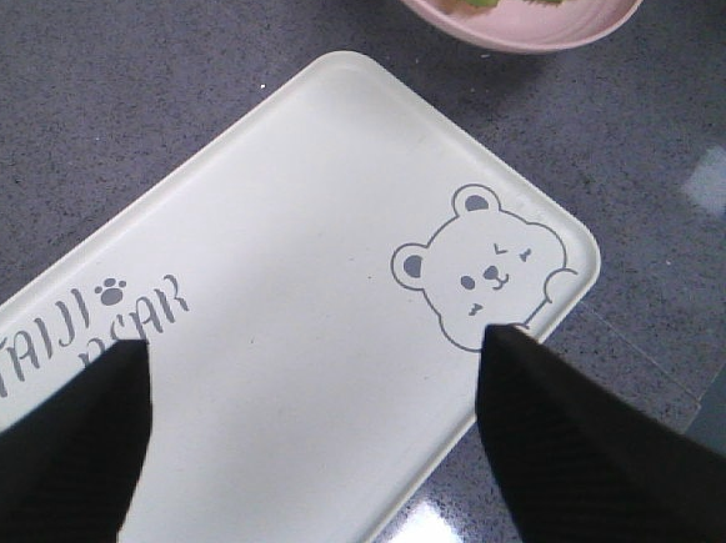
Input: From the camera's perspective, should a hand pushing the bear drawing sideways toward the gripper start on its right or left side?
Output: right
Input: If this photo were printed across a two-page spread, which page would the bear drawing be on, right or left?
Output: right
